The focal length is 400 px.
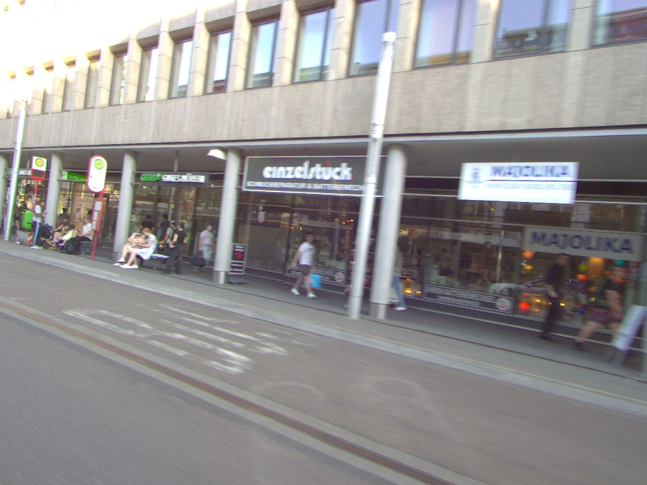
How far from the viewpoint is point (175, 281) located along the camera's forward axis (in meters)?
11.0

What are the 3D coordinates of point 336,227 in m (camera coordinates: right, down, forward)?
(0.44, -0.47, 13.41)

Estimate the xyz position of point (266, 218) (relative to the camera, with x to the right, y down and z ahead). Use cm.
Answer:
(-290, -120, 2072)

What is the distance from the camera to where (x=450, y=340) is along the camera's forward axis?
7.39 m

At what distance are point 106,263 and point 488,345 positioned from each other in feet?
40.4

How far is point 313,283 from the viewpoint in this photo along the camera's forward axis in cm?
1150

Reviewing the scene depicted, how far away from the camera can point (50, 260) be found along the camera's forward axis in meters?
12.3

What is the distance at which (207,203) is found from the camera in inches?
795

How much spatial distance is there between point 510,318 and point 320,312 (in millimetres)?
5289

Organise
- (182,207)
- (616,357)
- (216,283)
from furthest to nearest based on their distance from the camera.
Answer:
(182,207)
(216,283)
(616,357)

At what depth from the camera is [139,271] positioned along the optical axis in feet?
41.3

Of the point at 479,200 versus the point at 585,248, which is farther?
the point at 585,248

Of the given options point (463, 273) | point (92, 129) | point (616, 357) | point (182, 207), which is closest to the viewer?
point (616, 357)

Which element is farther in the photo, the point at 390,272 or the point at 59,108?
the point at 59,108

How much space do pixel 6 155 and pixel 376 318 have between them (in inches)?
812

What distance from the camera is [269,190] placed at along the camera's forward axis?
11044 millimetres

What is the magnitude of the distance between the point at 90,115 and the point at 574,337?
17.3 m

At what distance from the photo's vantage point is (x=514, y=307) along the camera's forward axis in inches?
407

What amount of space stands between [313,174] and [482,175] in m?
4.14

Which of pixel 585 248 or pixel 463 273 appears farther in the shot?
pixel 463 273

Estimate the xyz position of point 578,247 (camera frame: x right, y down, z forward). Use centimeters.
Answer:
(634, 12, 965)

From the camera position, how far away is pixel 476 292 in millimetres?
10854

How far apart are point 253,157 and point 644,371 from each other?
32.5ft
